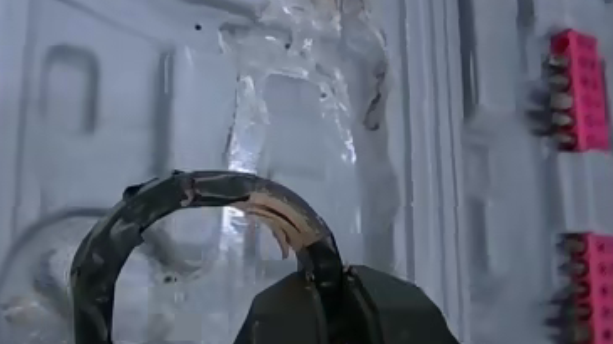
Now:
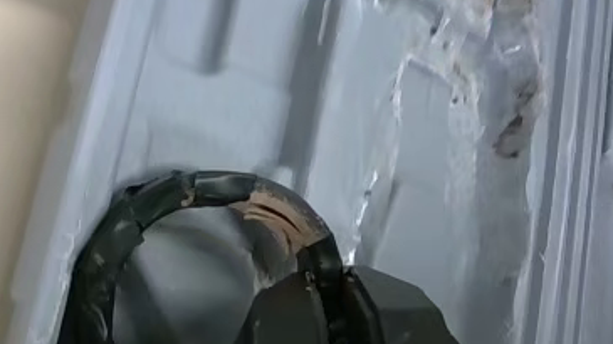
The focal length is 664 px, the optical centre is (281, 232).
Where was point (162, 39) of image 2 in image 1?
[46, 119]
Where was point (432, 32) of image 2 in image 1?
[286, 47]
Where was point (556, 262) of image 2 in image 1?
[434, 205]
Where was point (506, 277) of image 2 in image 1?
[386, 226]
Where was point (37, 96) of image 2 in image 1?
out of view
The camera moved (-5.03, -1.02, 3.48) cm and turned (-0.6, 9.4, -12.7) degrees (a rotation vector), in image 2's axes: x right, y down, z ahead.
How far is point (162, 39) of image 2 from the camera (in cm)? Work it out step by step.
Same point in image 1: (46, 119)
Lens distortion: small
With the camera's turn undone = (46, 119) rotated by (0.6, -9.4, 12.7) degrees = (-50, 38)
Disparity in x = -50 − 162 = -212 px
Pixels from centre = -50 − 281 = -331 px
Depth = (focal length × move right − pixels from centre × move ahead) ÷ disparity = (664 × (-5.03) − (-331) × 3.48) ÷ (-212) = (-3339.92 − (-1151.88)) ÷ (-212) = -2188.04 ÷ (-212) = 10.3 cm
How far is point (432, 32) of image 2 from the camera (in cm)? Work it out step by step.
Same point in image 1: (286, 47)
Lens distortion: small
With the camera's turn undone = (286, 47) rotated by (0.6, -9.4, 12.7) degrees = (219, 32)
Disparity in x = 219 − 432 = -213 px
Pixels from centre = 219 − 281 = -62 px
Depth = (focal length × move right − pixels from centre × move ahead) ÷ disparity = (664 × (-5.03) − (-62) × 3.48) ÷ (-213) = (-3339.92 − (-215.76)) ÷ (-213) = -3124.16 ÷ (-213) = 14.7 cm
